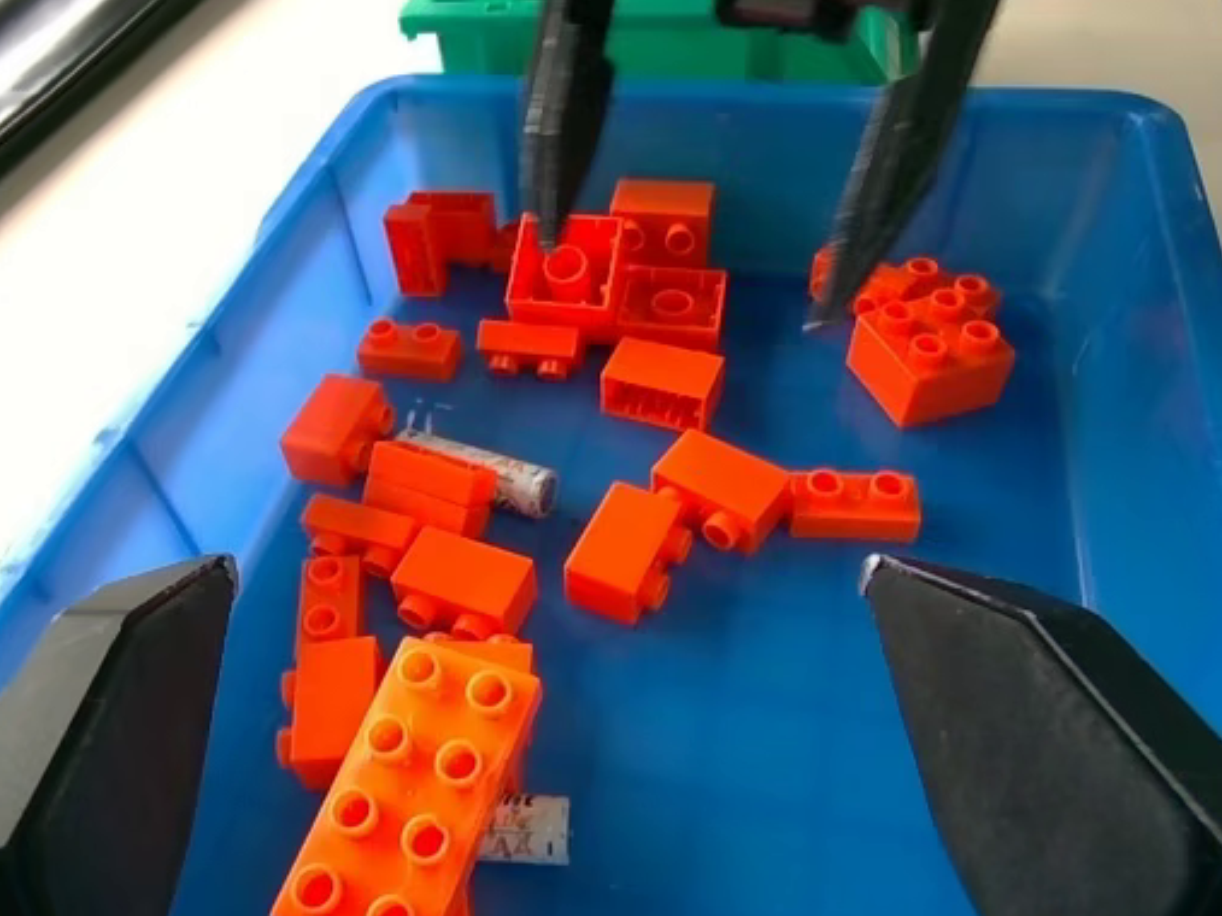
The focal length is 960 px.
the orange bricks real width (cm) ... 3
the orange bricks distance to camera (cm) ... 27
